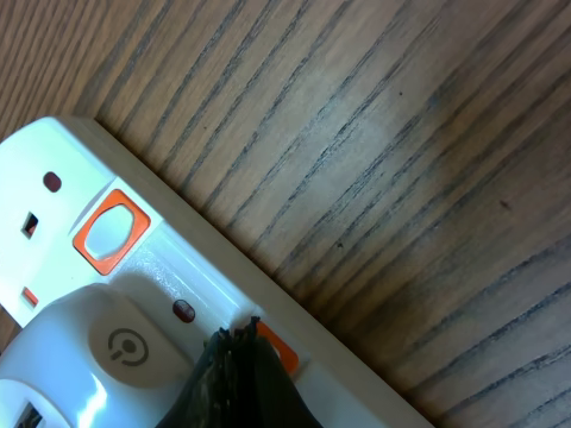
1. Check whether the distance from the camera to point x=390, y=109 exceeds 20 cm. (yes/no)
no
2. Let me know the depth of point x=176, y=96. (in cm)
11.6
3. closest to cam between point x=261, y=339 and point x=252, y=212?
point x=261, y=339
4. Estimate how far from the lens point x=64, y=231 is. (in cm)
10.6
